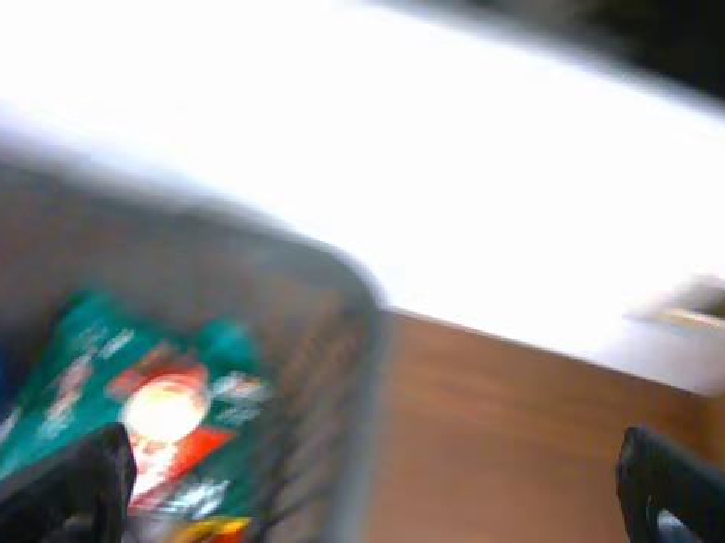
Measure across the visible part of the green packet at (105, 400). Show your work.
Real span ≈ 19.5 cm
Edge pixels: (24, 385), (250, 428)
Span in pixels = sqrt((250 - 24)^2 + (428 - 385)^2) = 230 px
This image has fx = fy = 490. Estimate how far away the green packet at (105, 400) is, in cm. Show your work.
Distance = focal length * real span / span in pixels = 490 * 19.5 / 230 = 41.5 cm
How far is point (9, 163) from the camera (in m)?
0.360
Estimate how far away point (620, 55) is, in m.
0.420
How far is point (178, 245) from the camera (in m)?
0.393
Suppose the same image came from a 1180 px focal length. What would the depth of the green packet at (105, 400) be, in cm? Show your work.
Distance = focal length * real span / span in pixels = 1180 * 19.5 / 230 = 100.0 cm
